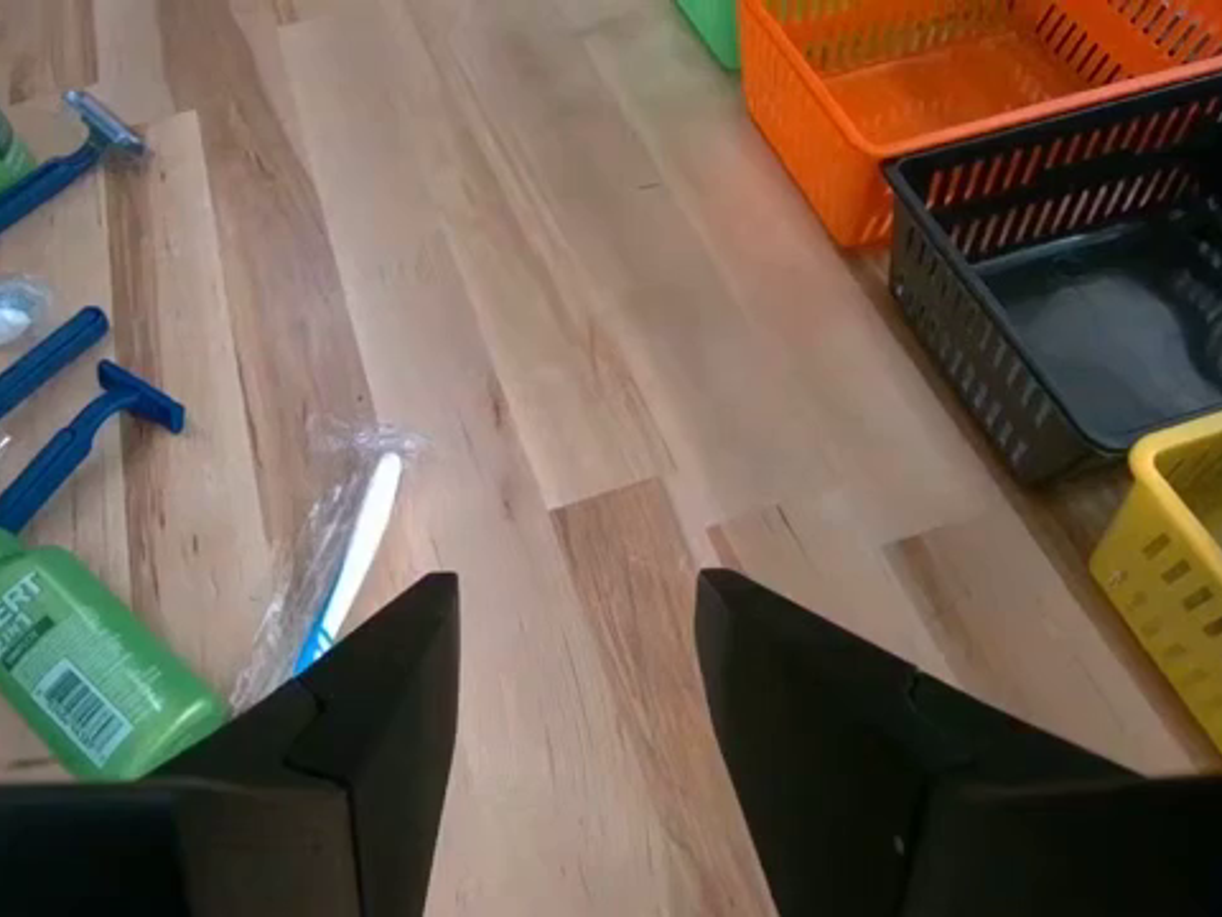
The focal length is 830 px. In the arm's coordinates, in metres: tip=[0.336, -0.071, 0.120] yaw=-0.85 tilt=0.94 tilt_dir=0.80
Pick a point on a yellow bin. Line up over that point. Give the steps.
Yellow bin: pixel (1205, 467)
Where the gripper would land: (605, 794)
Offset right in the picture ≈ 0.157 m
Offset up in the picture ≈ 0.068 m
Picture right, in the arm's axes = (cos(yaw), sin(yaw)) = (cos(-0.85), sin(-0.85)) = (0.660, -0.751)
Picture up, in the arm's axes = (-sin(yaw), cos(yaw)) = (0.751, 0.660)
Move = offset right · picture right + offset up · picture up = 0.157 · (0.660, -0.751) + 0.068 · (0.751, 0.660) = (0.155, -0.073) m
Target = tip + move = (0.336, -0.071) + (0.155, -0.073) = (0.491, -0.144) m
Length of the move = √(0.155² + (-0.073)²) = 0.171 m
Lined up already (within 0.02 m)? 0.171 ≥ 0.02, so no
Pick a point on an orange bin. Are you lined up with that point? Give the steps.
Orange bin: pixel (884, 77)
Where the gripper would land: (605, 794)
Offset right in the picture ≈ 0.135 m
Offset up in the picture ≈ 0.281 m
Picture right, in the arm's axes = (cos(yaw), sin(yaw)) = (cos(-0.85), sin(-0.85)) = (0.660, -0.751)
Picture up, in the arm's axes = (-sin(yaw), cos(yaw)) = (0.751, 0.660)
Move = offset right · picture right + offset up · picture up = 0.135 · (0.660, -0.751) + 0.281 · (0.751, 0.660) = (0.300, 0.084) m
Target = tip + move = (0.336, -0.071) + (0.300, 0.084) = (0.636, 0.013) m
Length of the move = √(0.300² + 0.084²) = 0.312 m
Lined up (within 0.02 m)? 0.312 ≥ 0.02, so no
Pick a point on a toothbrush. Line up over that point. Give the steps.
Toothbrush: pixel (375, 513)
Where the gripper would land: (605, 794)
Offset right in the picture ≈ -0.067 m
Offset up in the picture ≈ 0.081 m
Picture right, in the arm's axes = (cos(yaw), sin(yaw)) = (cos(-0.85), sin(-0.85)) = (0.660, -0.751)
Picture up, in the arm's axes = (-sin(yaw), cos(yaw)) = (0.751, 0.660)
Move = offset right · picture right + offset up · picture up = -0.067 · (0.660, -0.751) + 0.081 · (0.751, 0.660) = (0.017, 0.104) m
Target = tip + move = (0.336, -0.071) + (0.017, 0.104) = (0.353, 0.033) m
Length of the move = √(0.017² + 0.104²) = 0.105 m
Lined up already (within 0.02 m)? 0.105 ≥ 0.02, so no
